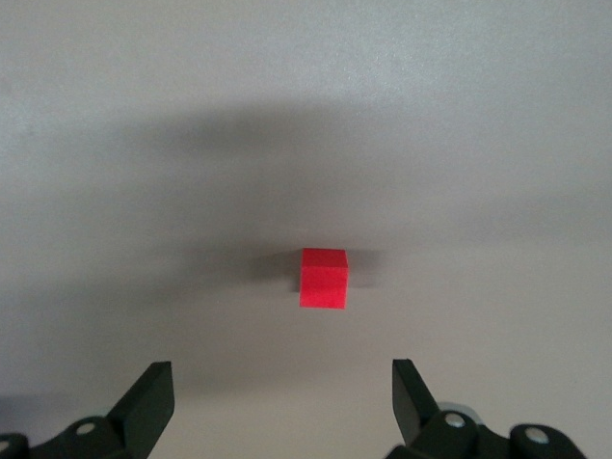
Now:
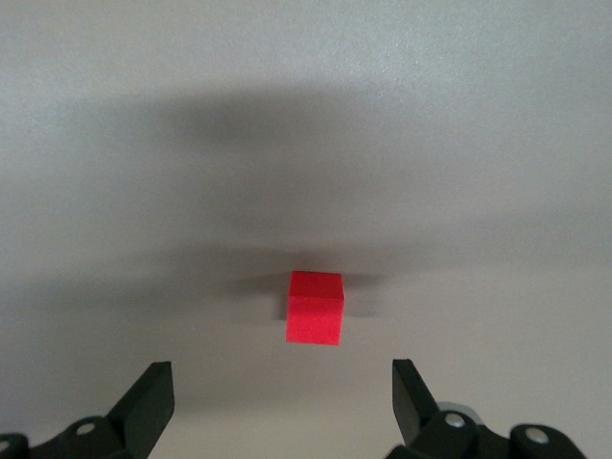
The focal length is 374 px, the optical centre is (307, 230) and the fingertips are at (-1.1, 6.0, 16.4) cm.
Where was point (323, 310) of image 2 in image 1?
[330, 278]
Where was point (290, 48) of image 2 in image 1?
[298, 60]
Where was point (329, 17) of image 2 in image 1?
[330, 34]
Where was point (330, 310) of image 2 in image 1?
[336, 279]
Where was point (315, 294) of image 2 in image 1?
[323, 265]
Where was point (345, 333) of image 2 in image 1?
[350, 300]
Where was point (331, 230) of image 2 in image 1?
[335, 217]
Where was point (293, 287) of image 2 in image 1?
[303, 261]
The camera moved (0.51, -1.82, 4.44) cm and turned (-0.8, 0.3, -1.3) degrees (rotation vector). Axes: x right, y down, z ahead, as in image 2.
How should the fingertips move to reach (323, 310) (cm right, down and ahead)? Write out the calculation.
Same point in image 1: (330, 278)
Lens distortion: small
Corrected for the turn = (330, 278) rotated by (0.8, -0.3, 1.3) degrees = (327, 273)
Parallax in y = 273 − 310 = -37 px
Pixels from centre = 273 − 230 = 43 px
Depth = (focal length × move down − pixels from centre × move ahead) ÷ parallax = (374 × (-1.82) − 43 × 4.44) ÷ (-37) = (-680.68 − 190.92) ÷ (-37) = -871.6 ÷ (-37) = 23.6 cm
Right of the camera = (x − centre x) × depth ÷ focal length = (323 − 307) × 23.6 ÷ 374 = 1.0 cm
Down from the camera = (y − centre y) × depth ÷ focal length = (310 − 230) × 23.6 ÷ 374 = 5.0 cm
From the fingertips = (right, down, depth) − fingertips = (1.0, 5.0, 23.6) − (-1.1, 6.0, 16.4) = (2.1, -1.0, 7.2) cm
Between the fingers? no
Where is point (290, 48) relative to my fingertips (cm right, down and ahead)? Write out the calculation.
Same point in image 1: (298, 60)
Lens distortion: small
Corrected for the turn = (298, 60) rotated by (0.8, -0.3, 1.3) degrees = (300, 53)
Parallax in x = 300 − 290 = 10 px
Pixels from centre = 300 − 307 = -7 px
Depth = (focal length × move right − pixels from centre × move ahead) ÷ parallax = (374 × 0.51 − (-7) × 4.44) ÷ 10 = (190.74 − (-31.08)) ÷ 10 = 221.82 ÷ 10 = 22.2 cm
Right of the camera = (x − centre x) × depth ÷ focal length = (290 − 307) × 22.2 ÷ 374 = -1.0 cm
Down from the camera = (y − centre y) × depth ÷ focal length = (48 − 230) × 22.2 ÷ 374 = -10.8 cm
From the fingertips = (right, down, depth) − fingertips = (-1.0, -10.8, 22.2) − (-1.1, 6.0, 16.4) = (0.1, -16.8, 5.8) cm
Between the fingers? no
